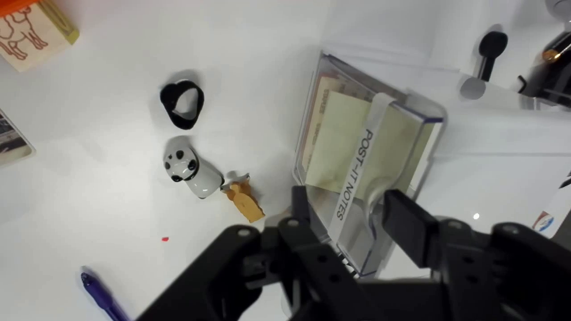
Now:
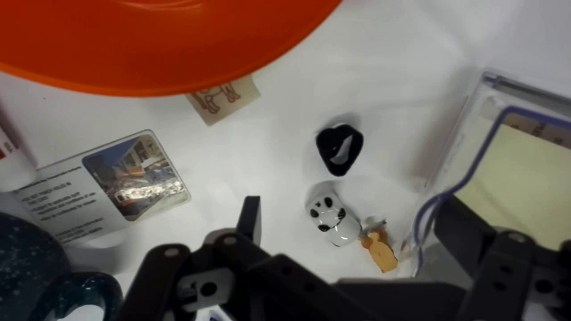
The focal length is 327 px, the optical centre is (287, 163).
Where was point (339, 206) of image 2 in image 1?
[190, 158]
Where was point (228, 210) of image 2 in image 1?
[81, 163]
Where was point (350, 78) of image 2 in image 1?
[183, 36]
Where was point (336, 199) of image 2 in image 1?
[189, 152]
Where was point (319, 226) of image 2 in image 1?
[172, 177]
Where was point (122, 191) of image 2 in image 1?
out of view
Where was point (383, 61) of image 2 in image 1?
[213, 21]
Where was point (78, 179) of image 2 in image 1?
out of view
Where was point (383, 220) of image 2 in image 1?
[247, 174]
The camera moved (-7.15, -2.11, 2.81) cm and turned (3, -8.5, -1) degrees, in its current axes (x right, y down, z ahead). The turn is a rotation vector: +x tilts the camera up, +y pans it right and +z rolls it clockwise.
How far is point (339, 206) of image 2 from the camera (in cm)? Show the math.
Same point in image 1: (190, 158)
Lens distortion: small
Corrected for the turn = (190, 158) rotated by (-3, 8.5, 1) degrees = (241, 174)
Shift in x = 241 - 339 = -98 px
Pixels from centre = 241 - 287 = -46 px
Depth = (focal length · move right - pixels from centre · move ahead) / shift = (327 · (-7.15) - (-46) · 2.81) / (-98) = (-2338.05 - (-129.26)) / (-98) = -2208.79 / (-98) = 22.5 cm
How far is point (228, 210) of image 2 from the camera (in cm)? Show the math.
Same point in image 1: (81, 163)
Lens distortion: small
Corrected for the turn = (81, 163) rotated by (-3, 8.5, 1) degrees = (143, 177)
Shift in x = 143 - 228 = -85 px
Pixels from centre = 143 - 287 = -144 px
Depth = (focal length · move right - pixels from centre · move ahead) / shift = (327 · (-7.15) - (-144) · 2.81) / (-85) = (-2338.05 - (-404.64)) / (-85) = -1933.41 / (-85) = 22.7 cm
